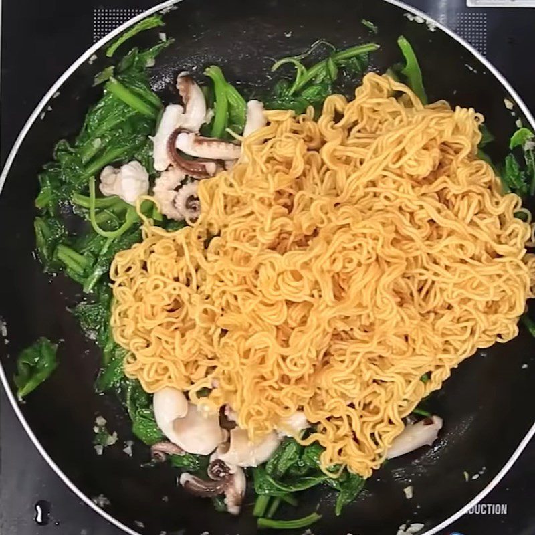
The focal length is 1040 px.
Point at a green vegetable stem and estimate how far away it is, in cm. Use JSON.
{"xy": [412, 69], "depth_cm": 53.6}
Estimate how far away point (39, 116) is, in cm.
52.5
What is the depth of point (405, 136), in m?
0.496
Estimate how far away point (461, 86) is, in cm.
53.6
